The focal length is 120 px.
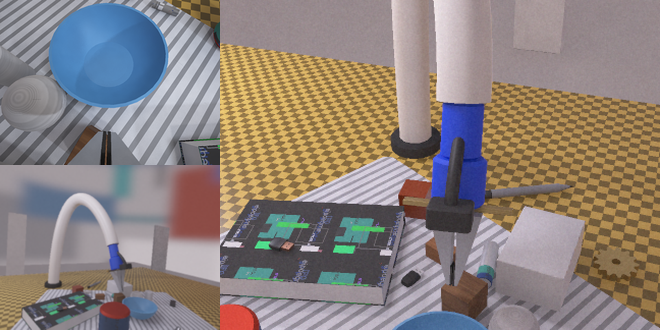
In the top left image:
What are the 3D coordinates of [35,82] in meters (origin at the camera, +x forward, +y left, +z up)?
(0.107, 0.066, 0.000)

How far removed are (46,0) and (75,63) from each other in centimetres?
13.8

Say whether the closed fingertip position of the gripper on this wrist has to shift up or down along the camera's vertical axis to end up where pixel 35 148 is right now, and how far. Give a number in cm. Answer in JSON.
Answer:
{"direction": "down", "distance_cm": 3.4}

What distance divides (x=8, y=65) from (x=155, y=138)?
178 mm

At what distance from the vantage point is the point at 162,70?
4.94 inches

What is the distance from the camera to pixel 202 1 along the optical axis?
0.216 metres

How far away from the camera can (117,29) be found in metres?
0.168

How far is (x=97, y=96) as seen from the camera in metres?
0.136

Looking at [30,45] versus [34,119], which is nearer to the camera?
[34,119]

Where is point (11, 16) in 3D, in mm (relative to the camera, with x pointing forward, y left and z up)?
(191, 158, 106)

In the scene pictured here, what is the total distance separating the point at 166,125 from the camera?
0.148 metres

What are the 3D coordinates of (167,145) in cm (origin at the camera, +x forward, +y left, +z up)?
(14.1, -6.8, -7.5)

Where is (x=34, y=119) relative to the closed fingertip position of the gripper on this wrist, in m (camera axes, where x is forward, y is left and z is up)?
(0.015, 0.061, 0.011)

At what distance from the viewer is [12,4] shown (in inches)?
7.81

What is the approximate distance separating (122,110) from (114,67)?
0.059 m

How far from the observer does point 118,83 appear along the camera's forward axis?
15.8cm

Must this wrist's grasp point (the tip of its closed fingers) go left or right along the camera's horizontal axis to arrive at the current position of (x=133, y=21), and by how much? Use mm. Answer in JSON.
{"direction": "right", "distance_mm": 34}

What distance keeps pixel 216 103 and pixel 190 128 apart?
50mm

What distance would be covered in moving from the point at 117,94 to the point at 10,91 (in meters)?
0.101

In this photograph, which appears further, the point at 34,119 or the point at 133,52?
the point at 133,52

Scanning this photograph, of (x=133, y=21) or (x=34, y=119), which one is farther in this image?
(x=133, y=21)

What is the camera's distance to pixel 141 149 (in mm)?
140

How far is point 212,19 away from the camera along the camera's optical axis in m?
0.203

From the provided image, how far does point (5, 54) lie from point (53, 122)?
0.080m

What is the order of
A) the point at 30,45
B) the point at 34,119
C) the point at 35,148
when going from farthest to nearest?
the point at 30,45
the point at 35,148
the point at 34,119

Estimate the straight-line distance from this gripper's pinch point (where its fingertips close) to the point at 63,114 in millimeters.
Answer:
83

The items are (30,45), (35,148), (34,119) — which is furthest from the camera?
(30,45)
